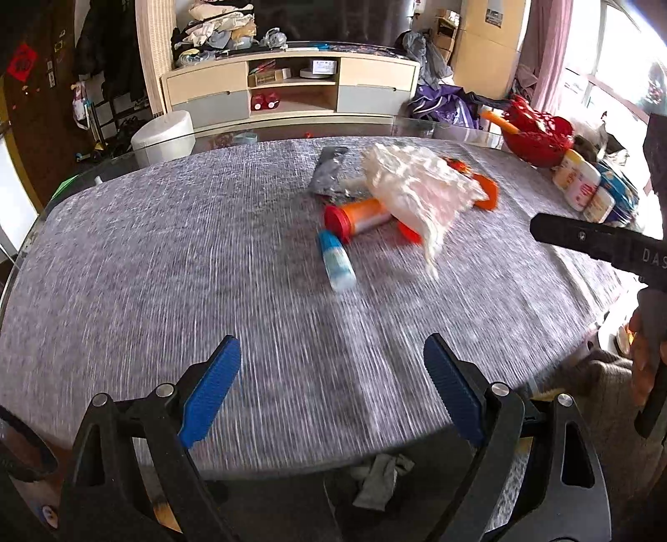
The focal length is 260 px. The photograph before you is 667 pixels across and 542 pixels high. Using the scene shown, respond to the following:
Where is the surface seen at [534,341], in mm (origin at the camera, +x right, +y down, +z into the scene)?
(183, 67, 175)

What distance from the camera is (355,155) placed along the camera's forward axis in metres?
0.34

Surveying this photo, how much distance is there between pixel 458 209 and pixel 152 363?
0.936 feet

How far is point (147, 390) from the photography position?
132 mm

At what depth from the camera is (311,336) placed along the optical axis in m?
0.17

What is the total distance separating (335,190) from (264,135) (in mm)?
241

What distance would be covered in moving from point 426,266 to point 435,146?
0.949ft

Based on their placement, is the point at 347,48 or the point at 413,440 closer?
the point at 413,440

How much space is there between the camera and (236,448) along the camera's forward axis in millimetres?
121

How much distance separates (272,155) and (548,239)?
333 millimetres

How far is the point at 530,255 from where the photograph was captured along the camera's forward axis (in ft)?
0.79

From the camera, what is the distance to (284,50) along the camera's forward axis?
3.365ft

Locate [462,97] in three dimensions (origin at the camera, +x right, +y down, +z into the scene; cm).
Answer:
(85.9, -114.3, 127.5)

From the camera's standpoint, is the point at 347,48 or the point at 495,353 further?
the point at 347,48

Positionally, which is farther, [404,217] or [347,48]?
[347,48]

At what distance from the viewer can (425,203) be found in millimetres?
212

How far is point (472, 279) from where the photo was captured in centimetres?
21.5

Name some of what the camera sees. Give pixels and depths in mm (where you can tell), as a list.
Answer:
- white round appliance (165, 136): 811 mm
- TV cabinet (292, 88)
- crumpled white plastic bag (417, 192): 214 mm
- grey wrapper (329, 171): 240 mm
- red basket (538, 134)
- red cap (337, 223): 215 mm
